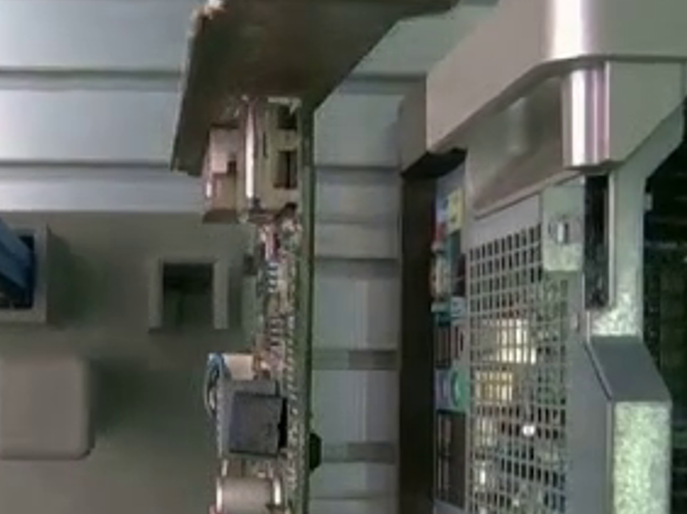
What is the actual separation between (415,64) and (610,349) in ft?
0.661

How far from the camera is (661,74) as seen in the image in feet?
0.901

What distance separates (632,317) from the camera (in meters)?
0.279

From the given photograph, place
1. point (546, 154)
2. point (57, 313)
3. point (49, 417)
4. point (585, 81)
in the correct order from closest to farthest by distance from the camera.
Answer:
point (49, 417) < point (585, 81) < point (546, 154) < point (57, 313)

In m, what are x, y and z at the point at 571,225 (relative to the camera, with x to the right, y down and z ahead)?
(0.061, -0.008, 0.280)

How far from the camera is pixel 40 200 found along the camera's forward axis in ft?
1.318

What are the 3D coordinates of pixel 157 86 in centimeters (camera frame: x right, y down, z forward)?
(-8.1, -7.3, 41.8)

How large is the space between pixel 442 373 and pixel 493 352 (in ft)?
0.193

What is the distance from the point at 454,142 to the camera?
1.208ft

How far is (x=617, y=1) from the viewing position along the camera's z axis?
27.2 cm

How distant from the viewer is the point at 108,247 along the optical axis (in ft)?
1.313

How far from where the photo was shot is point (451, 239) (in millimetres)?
392

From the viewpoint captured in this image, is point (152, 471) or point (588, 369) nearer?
point (588, 369)

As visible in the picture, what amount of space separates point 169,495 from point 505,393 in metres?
0.150

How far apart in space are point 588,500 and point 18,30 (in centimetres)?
29.9

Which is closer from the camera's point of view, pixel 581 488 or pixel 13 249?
pixel 581 488

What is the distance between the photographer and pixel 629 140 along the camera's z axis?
0.892ft

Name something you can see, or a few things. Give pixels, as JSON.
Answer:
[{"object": "gpu", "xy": [286, 398]}]
